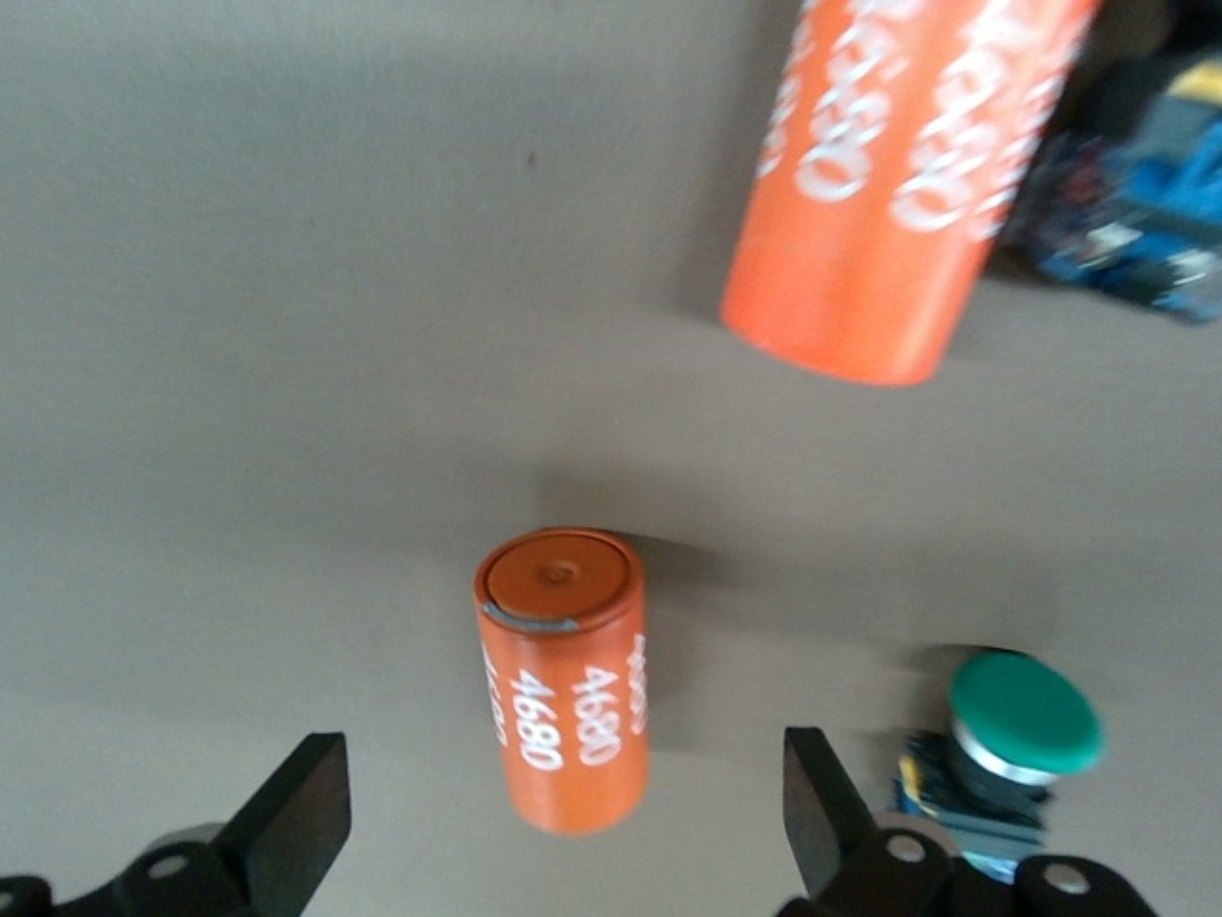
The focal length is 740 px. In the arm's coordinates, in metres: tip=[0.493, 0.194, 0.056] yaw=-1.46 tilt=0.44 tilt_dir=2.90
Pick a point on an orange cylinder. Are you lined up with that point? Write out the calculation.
Orange cylinder: pixel (564, 677)
Going straight down, the gripper lands at: (592, 661)
Offset right in the image ≈ -0.007 m
Offset up in the image ≈ -0.004 m
Image right, in the arm's axes = (cos(yaw), sin(yaw)) = (cos(-1.46), sin(-1.46)) = (0.111, -0.994)
Image up, in the arm's axes = (-sin(yaw), cos(yaw)) = (0.994, 0.111)
Move = offset right × image right + offset up × image up = -0.007 × (0.111, -0.994) + (-0.004) × (0.994, 0.111) = (-0.005, 0.007) m
Target = tip + move = (0.493, 0.194) + (-0.005, 0.007) = (0.488, 0.201) m
Distance to move = √((-0.005)² + 0.007²) = 0.009 m
Lined up (within 0.02 m)? 0.009 < 0.02, so yes
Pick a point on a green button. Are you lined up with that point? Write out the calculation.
Green button: pixel (1012, 734)
Going straight down, the gripper lands at: (592, 661)
Offset right in the image ≈ 0.109 m
Offset up in the image ≈ -0.024 m
Image right, in the arm's axes = (cos(yaw), sin(yaw)) = (cos(-1.46), sin(-1.46)) = (0.111, -0.994)
Image up, in the arm's axes = (-sin(yaw), cos(yaw)) = (0.994, 0.111)
Move = offset right × image right + offset up × image up = 0.109 × (0.111, -0.994) + (-0.024) × (0.994, 0.111) = (-0.012, -0.111) m
Target = tip + move = (0.493, 0.194) + (-0.012, -0.111) = (0.481, 0.083) m
Distance to move = √((-0.012)² + (-0.111)²) = 0.112 m
Lined up (within 0.02 m)? 0.112 ≥ 0.02, so no
